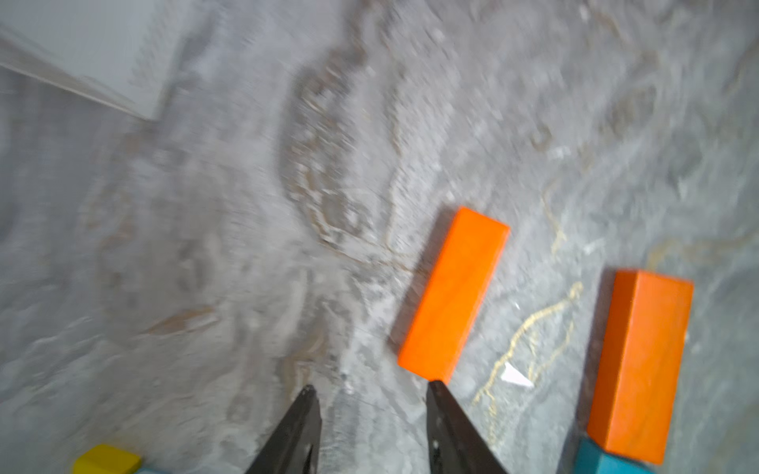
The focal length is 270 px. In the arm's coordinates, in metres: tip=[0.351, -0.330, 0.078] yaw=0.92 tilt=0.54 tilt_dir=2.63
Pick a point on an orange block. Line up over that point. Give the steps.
Orange block: pixel (475, 241)
Where the gripper would land: (382, 339)
Error right in the image ≈ 0.052 m
Error up in the image ≈ 0.054 m
Image right, in the arm's axes = (cos(yaw), sin(yaw)) = (cos(0.92), sin(0.92)) = (0.606, 0.796)
Image up, in the arm's axes = (-sin(yaw), cos(yaw)) = (-0.796, 0.606)
Move = error right × image right + error up × image up = 0.052 × (0.606, 0.796) + 0.054 × (-0.796, 0.606) = (-0.011, 0.074) m
Target = tip + move = (0.351, -0.330) + (-0.011, 0.074) = (0.340, -0.256) m
Distance to move = √((-0.011)² + 0.074²) = 0.075 m
Lined up before the move (within 0.02 m)? 0.075 ≥ 0.02, so no
